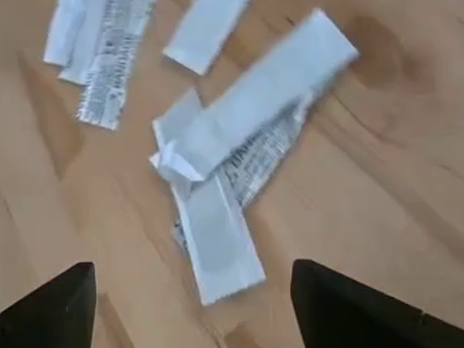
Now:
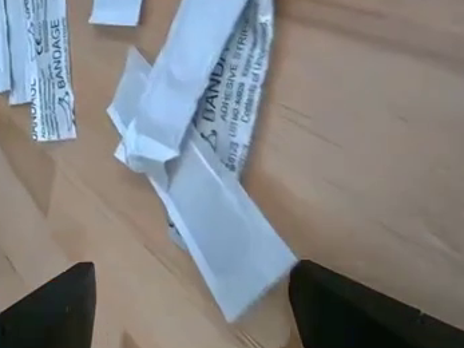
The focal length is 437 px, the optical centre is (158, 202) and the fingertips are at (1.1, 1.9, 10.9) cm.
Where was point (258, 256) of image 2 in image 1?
[240, 268]
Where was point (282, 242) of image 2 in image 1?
[260, 265]
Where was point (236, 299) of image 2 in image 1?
[215, 291]
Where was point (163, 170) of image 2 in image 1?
[188, 186]
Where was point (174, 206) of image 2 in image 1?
[186, 214]
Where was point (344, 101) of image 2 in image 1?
[328, 191]
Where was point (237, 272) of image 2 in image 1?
[221, 274]
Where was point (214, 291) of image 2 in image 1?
[199, 282]
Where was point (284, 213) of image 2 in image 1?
[264, 246]
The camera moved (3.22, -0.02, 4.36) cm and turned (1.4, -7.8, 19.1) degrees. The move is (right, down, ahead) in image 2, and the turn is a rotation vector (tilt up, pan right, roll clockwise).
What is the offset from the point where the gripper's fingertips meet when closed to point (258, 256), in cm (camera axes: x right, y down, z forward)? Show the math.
Match in image 1: (240, 268)
Lens distortion: small
Corrected for the turn = (240, 268) rotated by (-1.4, 7.8, -19.1) degrees = (323, 240)
Disparity in x = 323 - 258 = 65 px
Pixels from centre = 323 - 158 = 165 px
Depth = (focal length × move right - pixels from centre × move ahead) / disparity = (437 × 3.22 - 165 × 4.36) / 65 = (1407.14 - 719.4) / 65 = 687.74 / 65 = 10.6 cm
Right of the camera = (x - centre x) × depth / focal length = (258 - 158) × 10.6 / 437 = 2.4 cm
Down from the camera = (y - centre y) × depth / focal length = (256 - 202) × 10.6 / 437 = 1.3 cm
Offset = (right, down, depth) - fingertips = (2.4, 1.3, 10.6) - (1.1, 1.9, 10.9) = (1.3, -0.6, -0.3) cm
Between the fingers? yes
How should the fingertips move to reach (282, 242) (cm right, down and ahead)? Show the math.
Match in image 1: (260, 265)
Lens distortion: small
Corrected for the turn = (260, 265) rotated by (-1.4, 7.8, -19.1) degrees = (342, 230)
Disparity in x = 342 - 282 = 60 px
Pixels from centre = 342 - 158 = 184 px
Depth = (focal length × move right - pixels from centre × move ahead) / disparity = (437 × 3.22 - 184 × 4.36) / 60 = (1407.14 - 802.24) / 60 = 604.9 / 60 = 10.1 cm
Right of the camera = (x - centre x) × depth / focal length = (282 - 158) × 10.1 / 437 = 2.9 cm
Down from the camera = (y - centre y) × depth / focal length = (242 - 202) × 10.1 / 437 = 0.9 cm
Offset = (right, down, depth) - fingertips = (2.9, 0.9, 10.1) - (1.1, 1.9, 10.9) = (1.8, -1.0, -0.8) cm
Between the fingers? maybe
